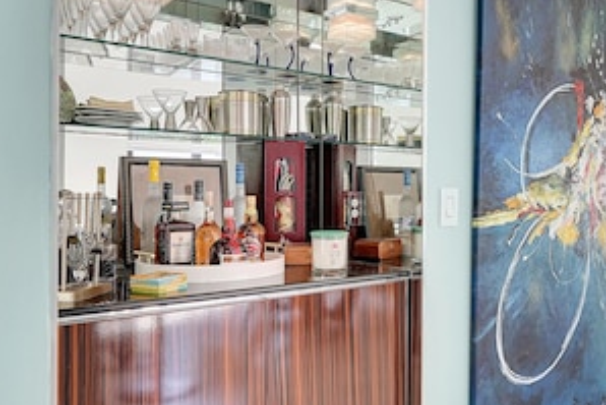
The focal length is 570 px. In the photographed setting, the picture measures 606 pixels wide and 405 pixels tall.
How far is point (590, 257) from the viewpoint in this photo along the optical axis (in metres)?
2.36

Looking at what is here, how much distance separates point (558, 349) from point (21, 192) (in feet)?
6.50

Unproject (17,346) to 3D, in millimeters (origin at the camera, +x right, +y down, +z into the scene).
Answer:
(-585, 303, 1339)

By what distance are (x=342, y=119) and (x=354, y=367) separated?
2.76 ft

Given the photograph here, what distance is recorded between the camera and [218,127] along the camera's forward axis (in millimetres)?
1824

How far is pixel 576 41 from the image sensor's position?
2225 mm

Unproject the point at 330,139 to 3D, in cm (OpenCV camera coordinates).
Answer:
(11, -23, 204)

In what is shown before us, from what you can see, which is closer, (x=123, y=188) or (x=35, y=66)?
(x=35, y=66)

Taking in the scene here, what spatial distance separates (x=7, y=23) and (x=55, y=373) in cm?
76

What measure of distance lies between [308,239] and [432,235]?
47 centimetres

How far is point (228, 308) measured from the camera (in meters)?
1.59

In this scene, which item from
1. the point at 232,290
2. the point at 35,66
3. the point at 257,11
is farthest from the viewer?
the point at 257,11

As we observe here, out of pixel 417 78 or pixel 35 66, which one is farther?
pixel 417 78

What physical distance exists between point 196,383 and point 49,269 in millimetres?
455

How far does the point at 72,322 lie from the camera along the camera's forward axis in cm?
140

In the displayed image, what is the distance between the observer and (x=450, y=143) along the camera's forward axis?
6.31 feet

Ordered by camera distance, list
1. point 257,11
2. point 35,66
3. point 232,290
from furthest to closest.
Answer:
1. point 257,11
2. point 232,290
3. point 35,66

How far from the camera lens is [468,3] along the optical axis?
6.35 ft

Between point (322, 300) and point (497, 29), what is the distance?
1.14m

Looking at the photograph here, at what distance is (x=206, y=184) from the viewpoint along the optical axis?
1.93 m

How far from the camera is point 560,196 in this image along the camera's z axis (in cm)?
221

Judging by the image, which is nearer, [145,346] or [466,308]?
[145,346]

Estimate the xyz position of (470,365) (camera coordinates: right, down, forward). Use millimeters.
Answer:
(618, 590, 2012)
